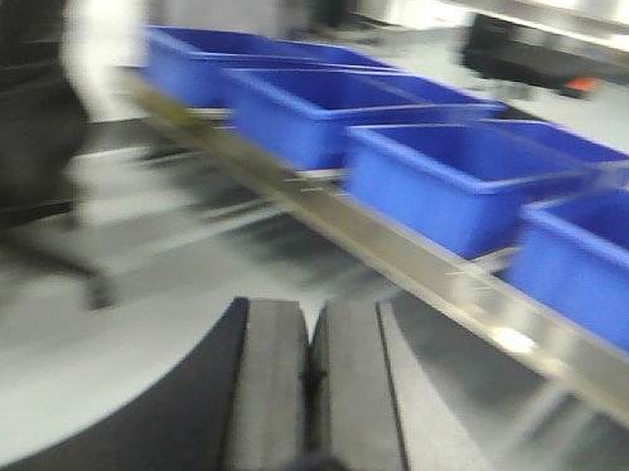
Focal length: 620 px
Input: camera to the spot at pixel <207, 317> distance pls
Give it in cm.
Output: 158.6cm
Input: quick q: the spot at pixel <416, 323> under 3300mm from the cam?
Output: yes
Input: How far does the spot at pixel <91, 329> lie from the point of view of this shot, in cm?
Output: 147.6cm
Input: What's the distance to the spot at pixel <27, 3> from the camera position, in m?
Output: 1.146m
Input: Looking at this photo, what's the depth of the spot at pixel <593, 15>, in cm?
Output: 84.3cm
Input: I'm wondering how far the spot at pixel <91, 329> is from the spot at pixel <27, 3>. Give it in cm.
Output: 73.7cm
